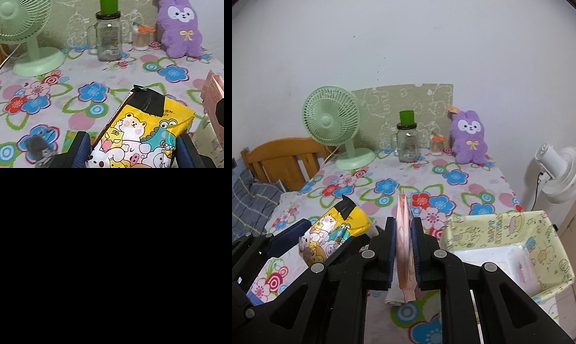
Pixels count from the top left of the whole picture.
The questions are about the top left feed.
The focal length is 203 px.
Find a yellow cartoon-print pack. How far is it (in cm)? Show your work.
Position in the image: (141, 152)
Opposite edges: (101, 132), (172, 164)
Span in pixels = sqrt((172 - 101)**2 + (164 - 132)**2) = 78 px
Physical span ~ 4.4 cm
Depth = focal length * physical span / span in pixels = 203 * 4.4 / 78 = 11.5 cm
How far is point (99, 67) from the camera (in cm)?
56.6
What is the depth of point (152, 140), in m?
0.11
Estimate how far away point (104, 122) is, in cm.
38.4
